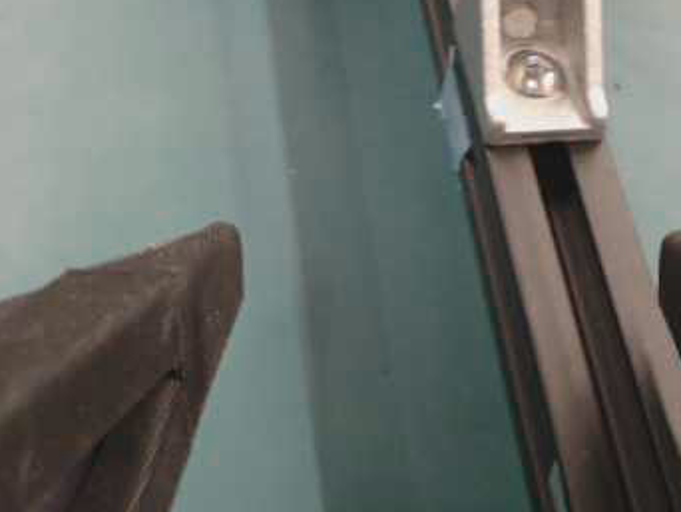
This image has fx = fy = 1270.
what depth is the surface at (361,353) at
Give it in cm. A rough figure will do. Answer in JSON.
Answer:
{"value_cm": 21}
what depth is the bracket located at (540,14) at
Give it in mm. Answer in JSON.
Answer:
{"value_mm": 200}
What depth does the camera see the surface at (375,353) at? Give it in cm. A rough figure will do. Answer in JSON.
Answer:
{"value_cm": 21}
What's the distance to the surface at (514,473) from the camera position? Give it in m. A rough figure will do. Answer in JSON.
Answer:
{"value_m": 0.20}
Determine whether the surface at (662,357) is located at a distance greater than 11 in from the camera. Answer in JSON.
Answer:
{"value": false}
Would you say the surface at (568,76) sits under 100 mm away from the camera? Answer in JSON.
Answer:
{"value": false}
